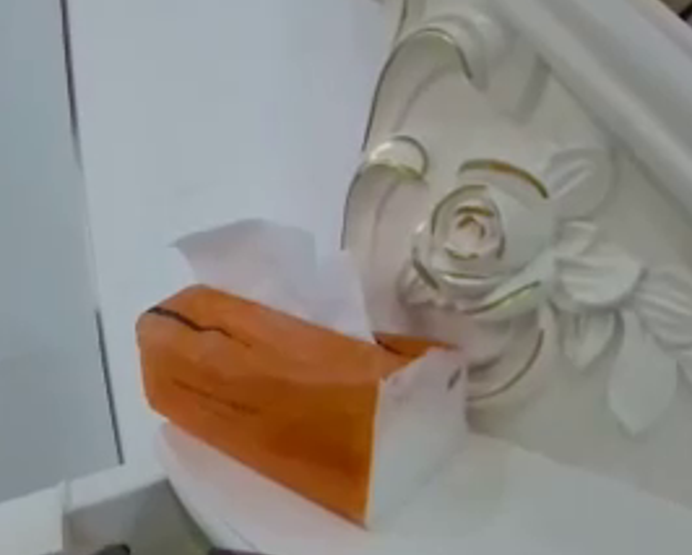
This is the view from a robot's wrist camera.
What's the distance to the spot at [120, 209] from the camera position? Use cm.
54.6 cm
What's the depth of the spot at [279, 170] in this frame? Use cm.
28.8 cm
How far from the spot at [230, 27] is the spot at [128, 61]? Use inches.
9.9 in
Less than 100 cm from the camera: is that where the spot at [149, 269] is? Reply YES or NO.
YES
